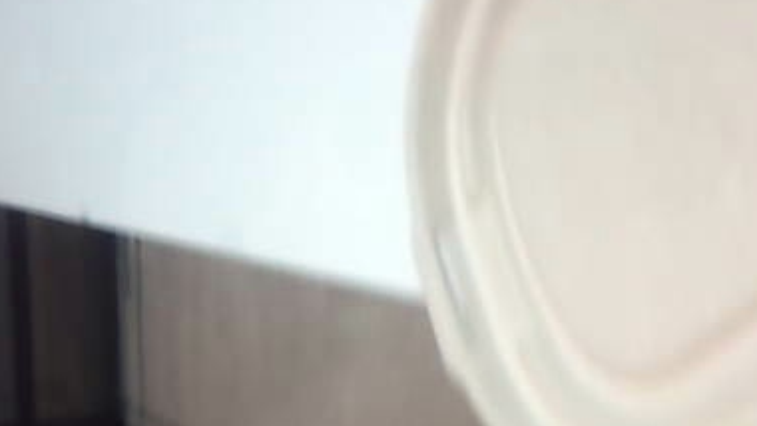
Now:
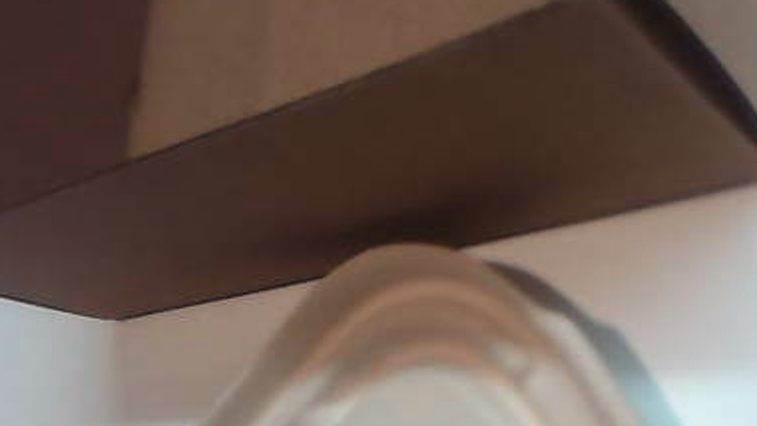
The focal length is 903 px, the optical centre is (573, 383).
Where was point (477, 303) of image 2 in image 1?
out of view
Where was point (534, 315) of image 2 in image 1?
out of view
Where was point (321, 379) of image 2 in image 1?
out of view
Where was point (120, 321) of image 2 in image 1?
out of view
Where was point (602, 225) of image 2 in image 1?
out of view
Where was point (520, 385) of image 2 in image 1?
out of view
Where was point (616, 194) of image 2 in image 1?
out of view
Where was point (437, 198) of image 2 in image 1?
out of view
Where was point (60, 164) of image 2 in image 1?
out of view
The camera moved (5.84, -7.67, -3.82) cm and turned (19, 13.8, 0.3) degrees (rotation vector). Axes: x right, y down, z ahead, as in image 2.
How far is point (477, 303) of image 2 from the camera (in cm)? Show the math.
Match in image 1: out of view, so can't triangulate
Depth ≈ 17.1 cm
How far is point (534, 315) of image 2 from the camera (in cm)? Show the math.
Match in image 1: out of view, so can't triangulate
Depth ≈ 16.1 cm
